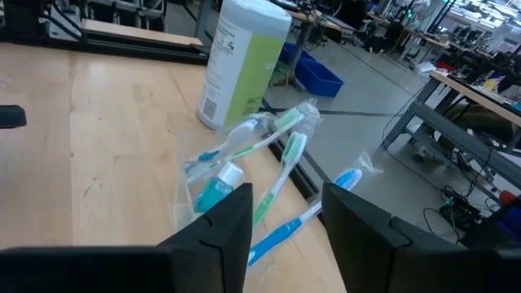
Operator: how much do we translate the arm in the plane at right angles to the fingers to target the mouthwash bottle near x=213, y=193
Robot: Left 0.062 metres / down 0.089 metres
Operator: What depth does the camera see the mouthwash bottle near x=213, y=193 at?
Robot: 0.283 metres
